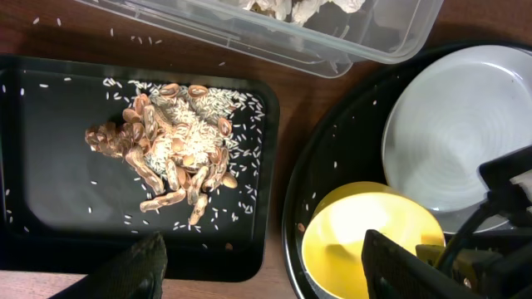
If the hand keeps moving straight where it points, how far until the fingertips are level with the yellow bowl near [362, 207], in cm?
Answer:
15.1 cm.
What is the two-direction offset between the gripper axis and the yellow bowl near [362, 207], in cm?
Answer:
9.9 cm to the right and 10.1 cm down.
